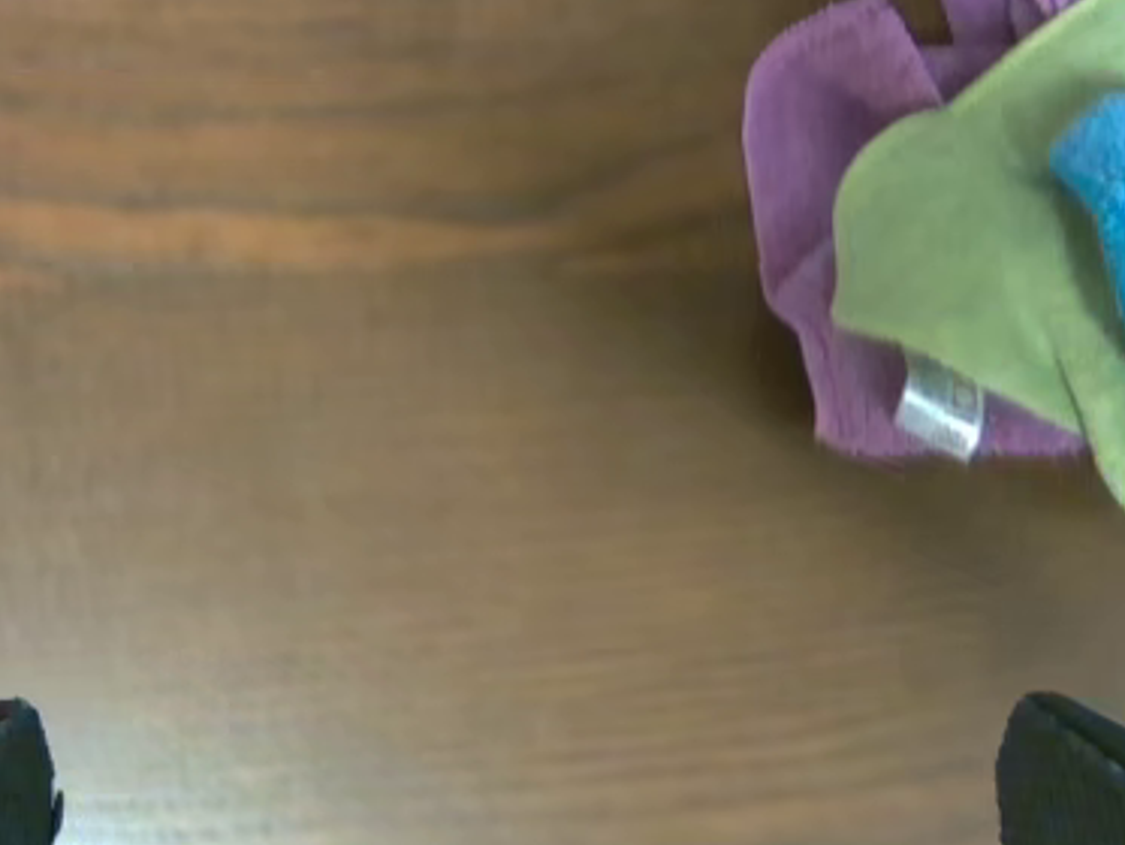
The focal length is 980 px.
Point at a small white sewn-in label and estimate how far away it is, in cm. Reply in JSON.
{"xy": [945, 402], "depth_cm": 25.4}
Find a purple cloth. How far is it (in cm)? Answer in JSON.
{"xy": [842, 76], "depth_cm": 26.4}
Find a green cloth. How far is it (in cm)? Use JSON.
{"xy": [972, 285], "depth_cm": 23.6}
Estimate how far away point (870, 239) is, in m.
0.25
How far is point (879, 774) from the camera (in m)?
0.27
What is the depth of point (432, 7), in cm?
28.7
